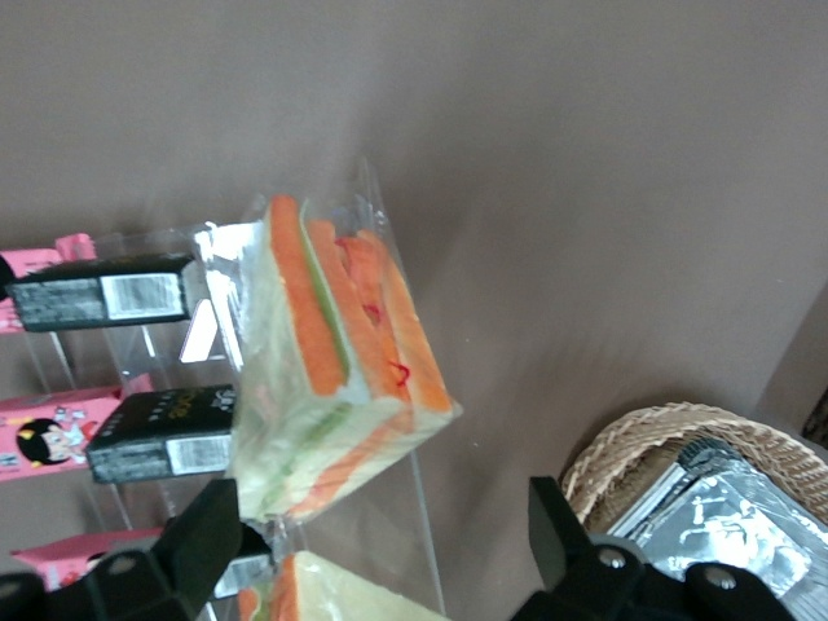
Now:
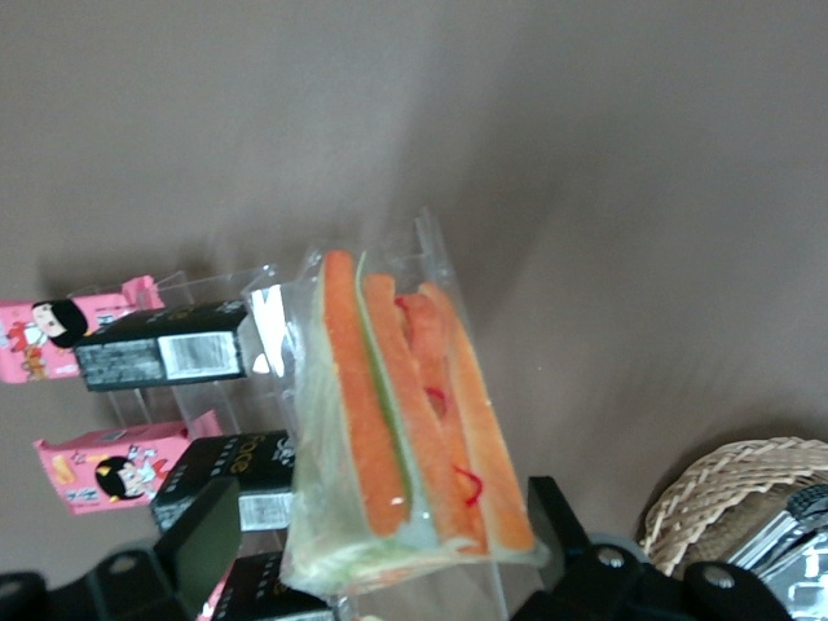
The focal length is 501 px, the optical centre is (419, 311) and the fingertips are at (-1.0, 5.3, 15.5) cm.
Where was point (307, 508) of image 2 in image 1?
[252, 405]
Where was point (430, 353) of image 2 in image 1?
[366, 280]
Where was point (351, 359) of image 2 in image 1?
[296, 275]
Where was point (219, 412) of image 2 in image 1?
[153, 375]
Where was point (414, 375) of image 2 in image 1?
[352, 293]
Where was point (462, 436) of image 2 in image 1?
[393, 338]
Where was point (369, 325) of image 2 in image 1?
[313, 252]
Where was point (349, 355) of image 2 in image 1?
[294, 272]
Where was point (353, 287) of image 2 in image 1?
[298, 224]
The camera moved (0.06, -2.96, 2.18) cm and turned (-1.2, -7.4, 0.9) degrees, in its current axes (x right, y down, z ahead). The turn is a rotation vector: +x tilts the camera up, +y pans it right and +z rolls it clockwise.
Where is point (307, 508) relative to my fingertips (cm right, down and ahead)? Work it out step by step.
In image 1: (252, 405)
Lens distortion: small
Corrected for the turn = (252, 405) rotated by (1.2, 7.4, -0.9) degrees = (323, 393)
Shift in y = 393 - 508 = -115 px
Pixels from centre = 393 - 311 = 82 px
Depth = (focal length * move down - pixels from centre * move ahead) / shift = (501 * (-2.96) - 82 * 2.18) / (-115) = (-1482.96 - 178.76) / (-115) = -1661.72 / (-115) = 14.4 cm
Right of the camera = (x - centre x) * depth / focal length = (307 - 419) * 14.4 / 501 = -3.2 cm
Down from the camera = (y - centre y) * depth / focal length = (508 - 311) * 14.4 / 501 = 5.7 cm
From the fingertips = (right, down, depth) - fingertips = (-3.2, 5.7, 14.4) - (-1.0, 5.3, 15.5) = (-2.2, 0.4, -1.1) cm
Between the fingers? maybe
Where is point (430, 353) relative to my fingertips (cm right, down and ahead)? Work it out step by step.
In image 1: (366, 280)
Lens distortion: small
Corrected for the turn = (366, 280) rotated by (1.2, 7.4, -0.9) degrees = (430, 270)
Shift in y = 270 - 353 = -83 px
Pixels from centre = 270 - 311 = -41 px
Depth = (focal length * move down - pixels from centre * move ahead) / shift = (501 * (-2.96) - (-41) * 2.18) / (-83) = (-1482.96 - (-89.38)) / (-83) = -1393.58 / (-83) = 16.8 cm
Right of the camera = (x - centre x) * depth / focal length = (430 - 419) * 16.8 / 501 = 0.4 cm
Down from the camera = (y - centre y) * depth / focal length = (353 - 311) * 16.8 / 501 = 1.4 cm
From the fingertips = (right, down, depth) - fingertips = (0.4, 1.4, 16.8) - (-1.0, 5.3, 15.5) = (1.4, -3.9, 1.3) cm
Between the fingers? no
